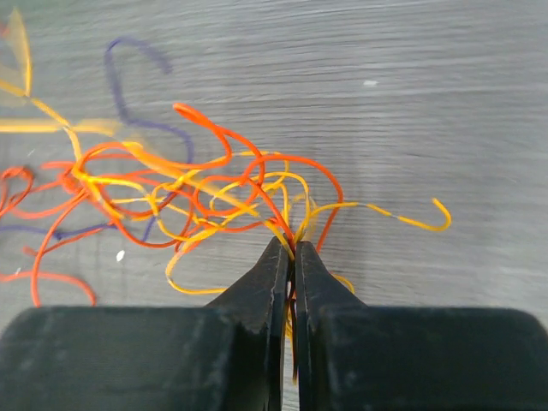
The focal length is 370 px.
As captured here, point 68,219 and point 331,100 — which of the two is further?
point 68,219

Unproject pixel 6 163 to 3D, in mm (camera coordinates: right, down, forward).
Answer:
(-180, -28, 260)

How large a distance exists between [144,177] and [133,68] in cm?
6.8

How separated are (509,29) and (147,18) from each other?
200 mm

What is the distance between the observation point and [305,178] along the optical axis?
0.636 feet

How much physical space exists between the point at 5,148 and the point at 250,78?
0.180m

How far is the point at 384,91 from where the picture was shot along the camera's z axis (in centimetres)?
18.3

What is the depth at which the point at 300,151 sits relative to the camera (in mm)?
195

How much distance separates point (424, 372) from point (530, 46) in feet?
0.625

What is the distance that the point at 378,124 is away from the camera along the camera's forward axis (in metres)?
0.183

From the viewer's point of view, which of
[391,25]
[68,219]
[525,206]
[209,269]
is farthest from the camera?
[68,219]

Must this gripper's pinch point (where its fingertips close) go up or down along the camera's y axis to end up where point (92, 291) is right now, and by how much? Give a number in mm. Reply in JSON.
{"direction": "down", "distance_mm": 36}

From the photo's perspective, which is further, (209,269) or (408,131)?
(209,269)

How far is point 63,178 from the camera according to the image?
24.4cm

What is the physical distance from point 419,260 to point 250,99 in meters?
0.123

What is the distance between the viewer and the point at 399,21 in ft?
0.595

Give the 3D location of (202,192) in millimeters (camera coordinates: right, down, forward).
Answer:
(-40, -7, 211)

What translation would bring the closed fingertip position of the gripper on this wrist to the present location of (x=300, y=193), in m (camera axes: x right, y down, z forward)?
(0.007, -0.023, 0.045)

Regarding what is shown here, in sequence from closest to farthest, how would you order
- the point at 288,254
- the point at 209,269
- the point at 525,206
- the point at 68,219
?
the point at 288,254
the point at 525,206
the point at 209,269
the point at 68,219

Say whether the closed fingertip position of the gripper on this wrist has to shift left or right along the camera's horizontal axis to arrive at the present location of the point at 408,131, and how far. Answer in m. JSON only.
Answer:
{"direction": "right", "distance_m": 0.059}

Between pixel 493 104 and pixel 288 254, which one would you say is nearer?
pixel 288 254

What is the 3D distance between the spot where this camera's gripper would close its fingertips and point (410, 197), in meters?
0.069

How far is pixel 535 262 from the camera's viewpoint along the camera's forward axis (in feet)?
0.519

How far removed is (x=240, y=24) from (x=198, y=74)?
0.037 meters

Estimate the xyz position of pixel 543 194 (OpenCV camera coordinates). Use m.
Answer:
(0.122, -0.005, 0.158)

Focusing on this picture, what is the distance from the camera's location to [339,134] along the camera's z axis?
0.620 feet

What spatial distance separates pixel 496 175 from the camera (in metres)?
0.165
